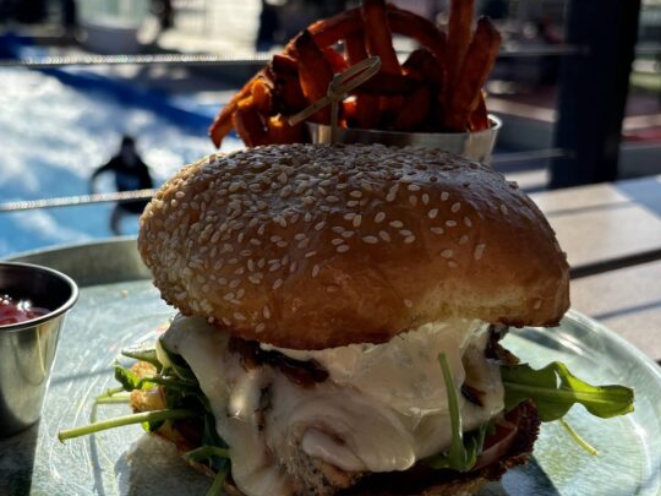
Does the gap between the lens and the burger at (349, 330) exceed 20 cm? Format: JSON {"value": true}
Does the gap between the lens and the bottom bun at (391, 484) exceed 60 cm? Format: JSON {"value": false}
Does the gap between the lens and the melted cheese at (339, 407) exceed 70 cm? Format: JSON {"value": false}
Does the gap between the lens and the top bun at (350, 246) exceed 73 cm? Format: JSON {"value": false}
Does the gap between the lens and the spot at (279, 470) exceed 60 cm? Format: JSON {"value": false}
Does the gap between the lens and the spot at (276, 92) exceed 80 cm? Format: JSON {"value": false}
